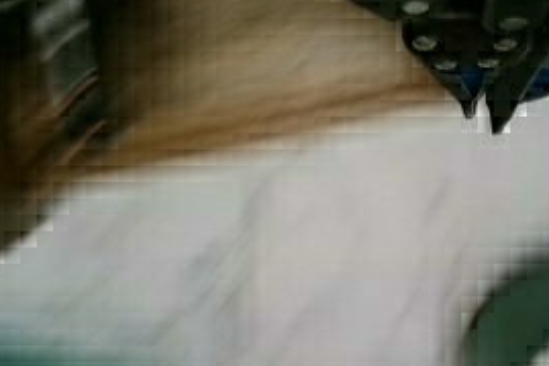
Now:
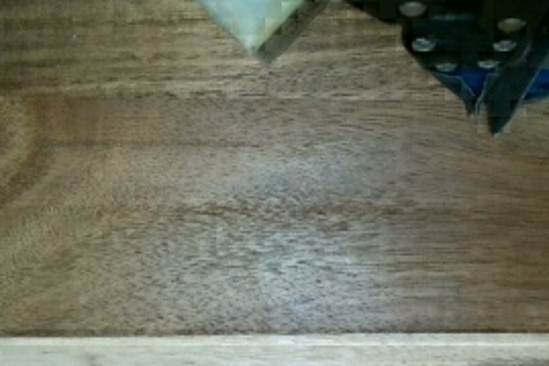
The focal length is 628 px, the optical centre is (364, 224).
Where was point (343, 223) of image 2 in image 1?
out of view
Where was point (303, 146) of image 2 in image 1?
out of view
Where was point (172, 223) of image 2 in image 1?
out of view
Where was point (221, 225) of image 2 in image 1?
out of view
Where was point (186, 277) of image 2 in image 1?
out of view
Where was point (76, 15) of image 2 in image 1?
out of view
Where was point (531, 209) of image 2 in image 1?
out of view
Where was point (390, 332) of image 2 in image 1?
out of view
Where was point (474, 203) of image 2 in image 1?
out of view
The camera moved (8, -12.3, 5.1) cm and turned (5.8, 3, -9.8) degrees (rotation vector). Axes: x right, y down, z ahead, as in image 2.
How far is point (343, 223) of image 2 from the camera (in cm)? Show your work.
Match in image 1: out of view, so can't triangulate
Estimated depth ≈ 19.4 cm
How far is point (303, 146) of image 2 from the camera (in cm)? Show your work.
Match in image 1: out of view, so can't triangulate
Estimated depth ≈ 19.0 cm
